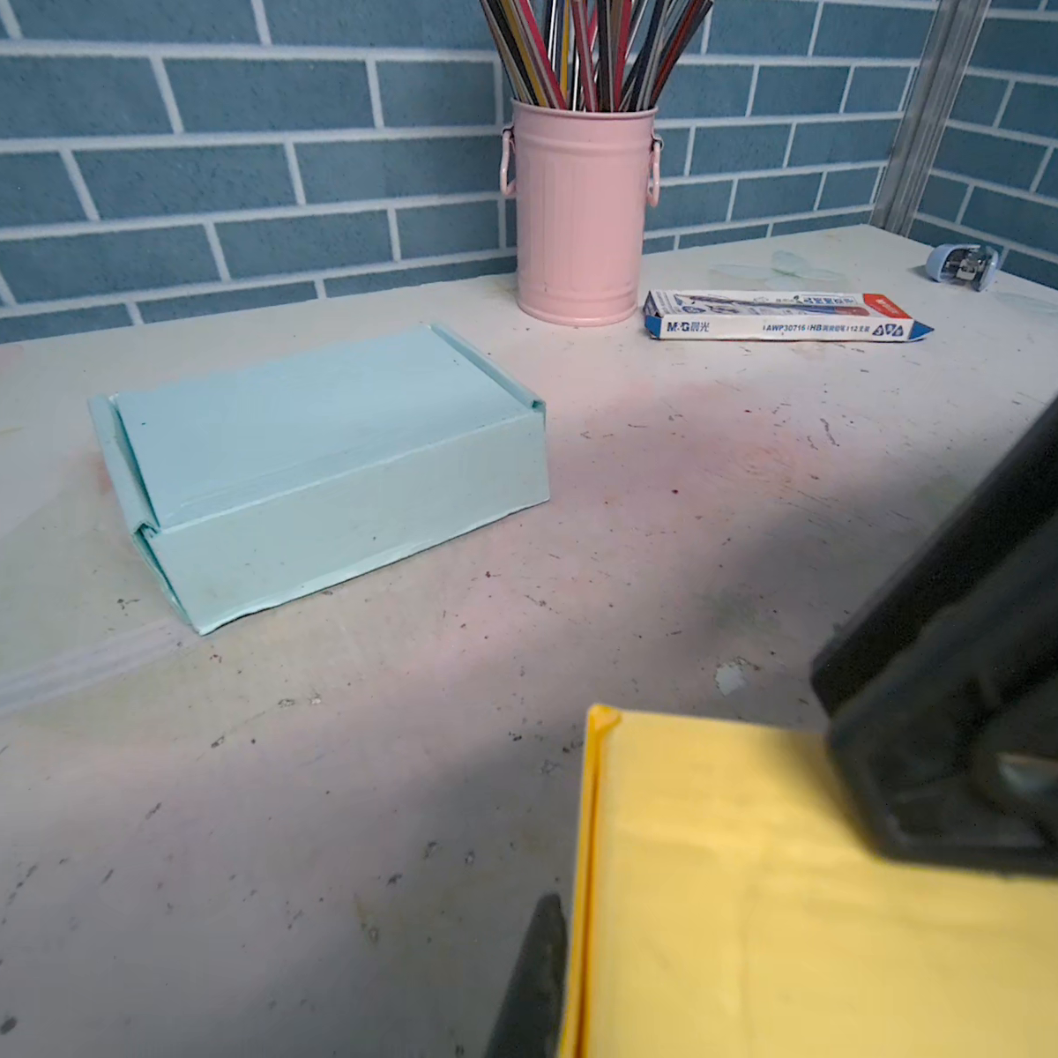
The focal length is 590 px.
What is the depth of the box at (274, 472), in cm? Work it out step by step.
Physical span ≈ 15.4 cm
Edges: (125, 523), (526, 389)
Span in pixels = √((526 - 125)² + (523 - 389)²) = 423 px
Depth = focal length × physical span / span in pixels = 590 × 15.4 / 423 = 21.5 cm
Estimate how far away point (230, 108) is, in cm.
38.3
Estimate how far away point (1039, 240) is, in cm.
61.1
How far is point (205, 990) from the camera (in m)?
0.14
